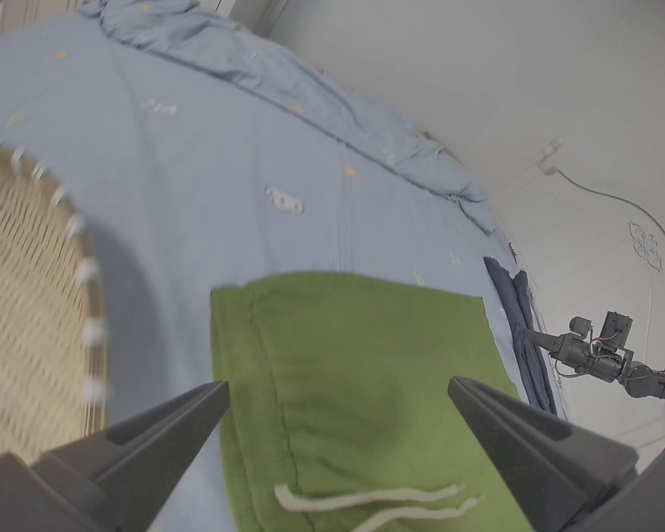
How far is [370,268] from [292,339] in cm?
15.7

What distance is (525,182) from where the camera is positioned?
0.995m

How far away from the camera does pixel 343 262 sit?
280 millimetres

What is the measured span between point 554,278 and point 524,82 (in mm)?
1302

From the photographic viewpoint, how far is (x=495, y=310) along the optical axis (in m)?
0.501

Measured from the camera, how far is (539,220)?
894mm

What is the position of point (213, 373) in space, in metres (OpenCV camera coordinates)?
(-0.081, 0.073, 0.143)

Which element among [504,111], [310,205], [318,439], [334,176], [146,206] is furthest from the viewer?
[504,111]

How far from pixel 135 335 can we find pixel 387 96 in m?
1.607

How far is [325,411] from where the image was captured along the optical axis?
0.157 metres

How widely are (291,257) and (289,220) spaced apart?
5.2 centimetres

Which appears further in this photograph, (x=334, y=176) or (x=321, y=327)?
(x=334, y=176)

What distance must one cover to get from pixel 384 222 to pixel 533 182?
1165 millimetres

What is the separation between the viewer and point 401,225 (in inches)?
16.59

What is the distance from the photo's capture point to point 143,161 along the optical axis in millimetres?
192

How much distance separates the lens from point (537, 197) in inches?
36.36

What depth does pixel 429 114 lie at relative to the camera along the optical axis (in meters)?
1.304

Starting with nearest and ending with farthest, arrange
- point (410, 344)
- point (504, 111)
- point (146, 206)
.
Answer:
point (146, 206)
point (410, 344)
point (504, 111)

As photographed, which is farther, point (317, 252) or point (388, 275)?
point (388, 275)

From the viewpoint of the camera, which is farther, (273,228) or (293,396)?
(273,228)

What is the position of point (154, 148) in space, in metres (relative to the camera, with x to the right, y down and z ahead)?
(-0.194, -0.128, 0.207)

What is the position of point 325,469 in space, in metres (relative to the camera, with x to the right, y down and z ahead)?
(-0.005, 0.140, 0.131)

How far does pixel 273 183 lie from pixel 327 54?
52.04 inches
